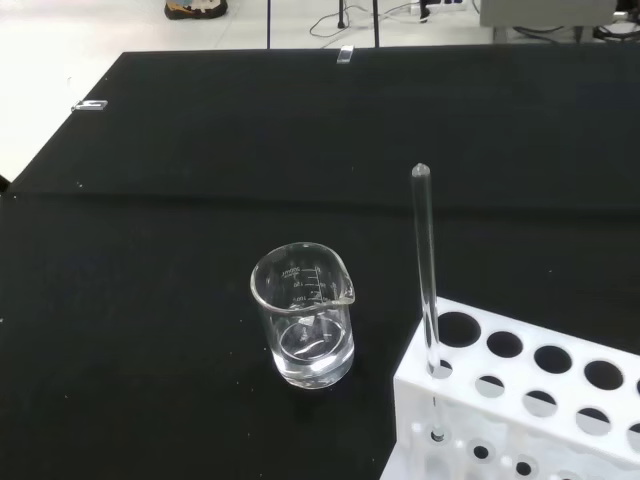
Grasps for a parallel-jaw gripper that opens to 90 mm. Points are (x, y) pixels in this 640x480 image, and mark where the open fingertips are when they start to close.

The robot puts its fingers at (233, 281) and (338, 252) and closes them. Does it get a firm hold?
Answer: No

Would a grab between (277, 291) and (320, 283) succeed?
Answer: No

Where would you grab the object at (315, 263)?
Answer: [[243, 316], [364, 291]]

